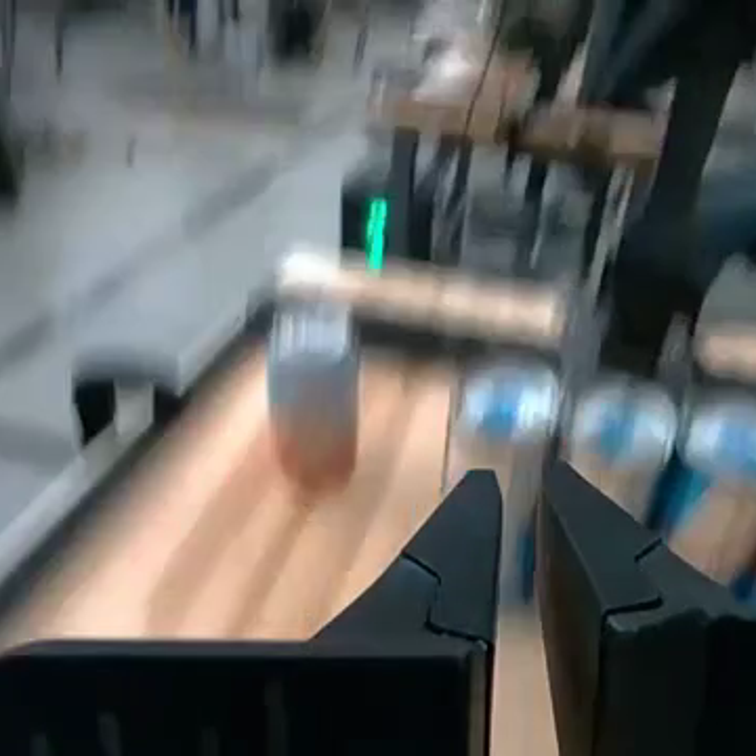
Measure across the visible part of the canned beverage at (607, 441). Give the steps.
Real span ≈ 4.3 cm
Edge pixels: (571, 429), (667, 461)
Span in the image = sqrt((667 - 571)^2 + (461 - 429)^2) = 101 px
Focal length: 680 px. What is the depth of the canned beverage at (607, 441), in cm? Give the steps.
Depth = focal length * real span / span in the image = 680 * 4.3 / 101 = 29.0 cm
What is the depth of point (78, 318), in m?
2.322
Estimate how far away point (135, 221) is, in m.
3.020
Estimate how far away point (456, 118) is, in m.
1.550
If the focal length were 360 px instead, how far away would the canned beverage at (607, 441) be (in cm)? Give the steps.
Depth = focal length * real span / span in the image = 360 * 4.3 / 101 = 15.3 cm
